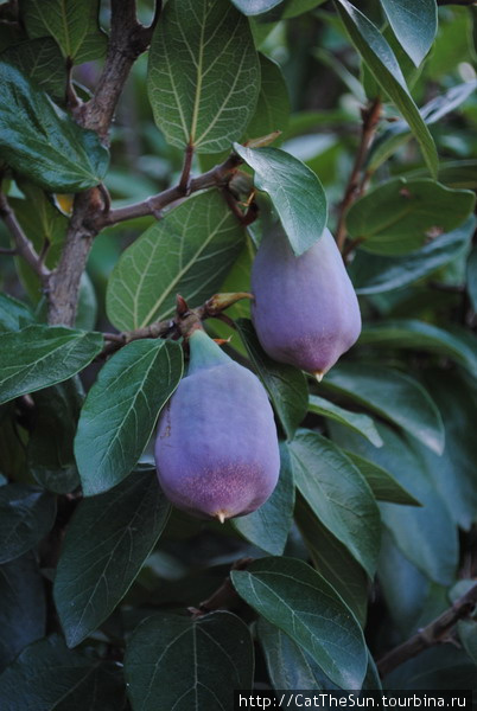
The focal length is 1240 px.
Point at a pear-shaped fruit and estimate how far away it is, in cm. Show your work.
Location: (217, 436)
Edges: (203, 332), (222, 519)
Size in the image = sqrt((222 - 203)**2 + (519 - 332)**2) = 188 px
Physical size ~ 6.0 cm
Distance from the camera = focal length * physical size / size in the image = 1240 * 6.0 / 188 = 39.6 cm
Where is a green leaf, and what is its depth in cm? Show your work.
Location: (107, 552)
Edges: (67, 640), (154, 469)
Size in the image = sqrt((154 - 67)**2 + (640 - 469)**2) = 192 px
Physical size ~ 6.8 cm
Distance from the camera = focal length * physical size / size in the image = 1240 * 6.8 / 192 = 43.9 cm
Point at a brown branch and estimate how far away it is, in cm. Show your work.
Location: (357, 166)
Edges: (339, 250), (376, 98)
Size in the image = sqrt((376 - 339)**2 + (250 - 98)**2) = 156 px
Physical size ~ 7.6 cm
Distance from the camera = focal length * physical size / size in the image = 1240 * 7.6 / 156 = 60.4 cm
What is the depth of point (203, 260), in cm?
47.9
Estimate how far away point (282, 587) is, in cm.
43.6
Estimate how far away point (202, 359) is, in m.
0.417
